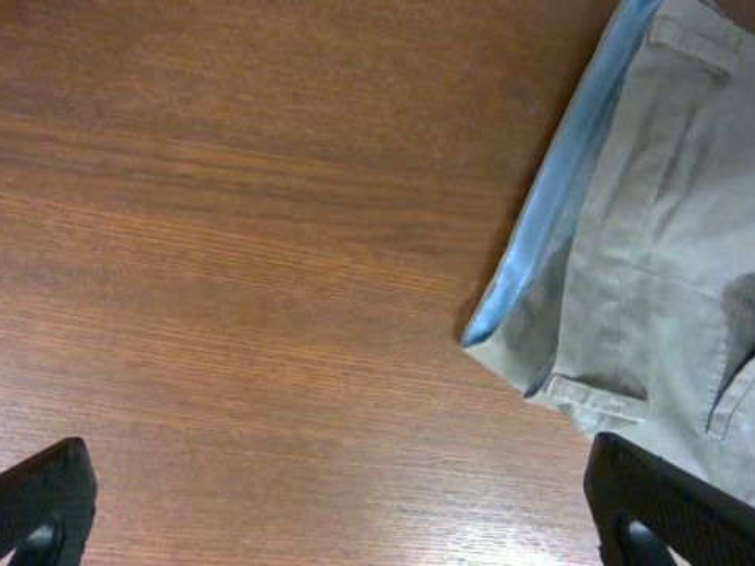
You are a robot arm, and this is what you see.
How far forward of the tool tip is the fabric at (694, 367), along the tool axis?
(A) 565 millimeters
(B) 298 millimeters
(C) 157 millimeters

C

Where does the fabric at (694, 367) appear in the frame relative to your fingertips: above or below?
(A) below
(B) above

B

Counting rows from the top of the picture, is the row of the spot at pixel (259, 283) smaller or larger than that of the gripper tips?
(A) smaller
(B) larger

A

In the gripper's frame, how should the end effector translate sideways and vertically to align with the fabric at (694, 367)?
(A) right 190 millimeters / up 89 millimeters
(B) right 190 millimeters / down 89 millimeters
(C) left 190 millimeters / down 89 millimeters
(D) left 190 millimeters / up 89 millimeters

B

